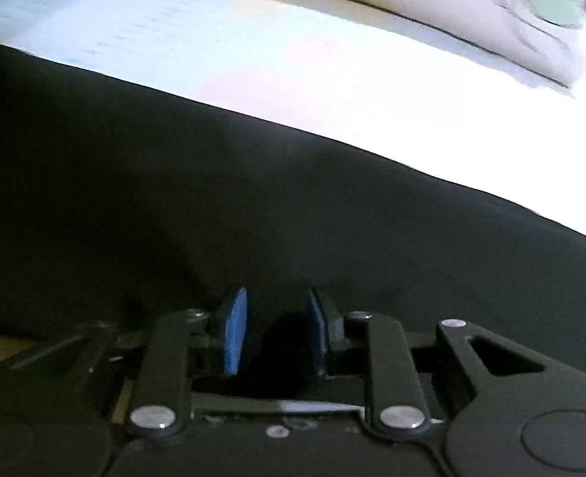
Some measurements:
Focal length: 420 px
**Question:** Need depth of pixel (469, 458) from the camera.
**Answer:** about 1.9 in

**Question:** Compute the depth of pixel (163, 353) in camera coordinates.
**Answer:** about 3.1 in

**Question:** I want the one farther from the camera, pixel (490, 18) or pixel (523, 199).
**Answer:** pixel (490, 18)

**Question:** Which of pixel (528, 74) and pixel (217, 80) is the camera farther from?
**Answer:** pixel (528, 74)

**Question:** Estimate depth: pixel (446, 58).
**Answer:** about 15.5 in

